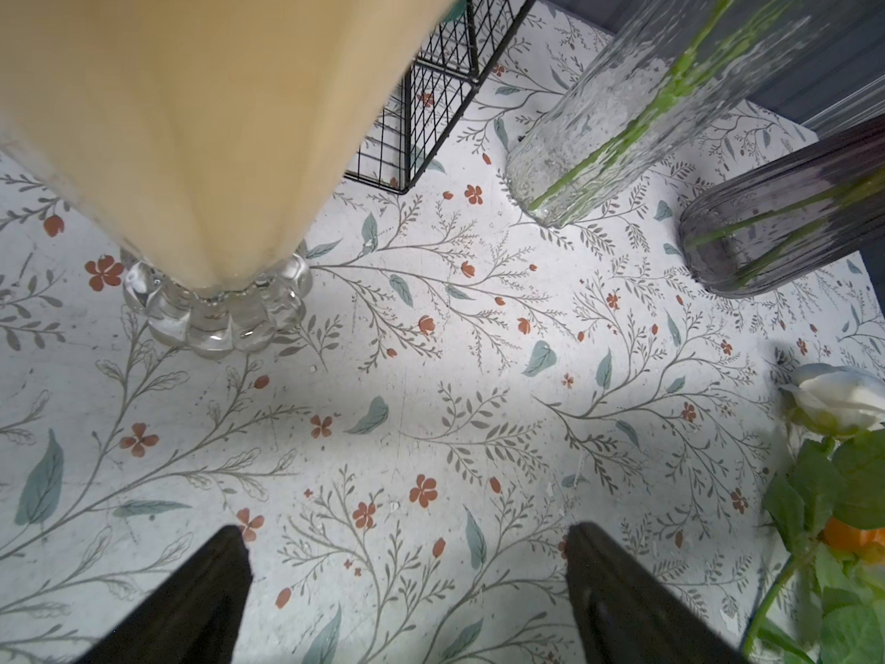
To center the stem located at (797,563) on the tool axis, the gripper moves 29.0 cm right and 17.8 cm down.
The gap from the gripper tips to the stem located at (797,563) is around 35.8 cm.
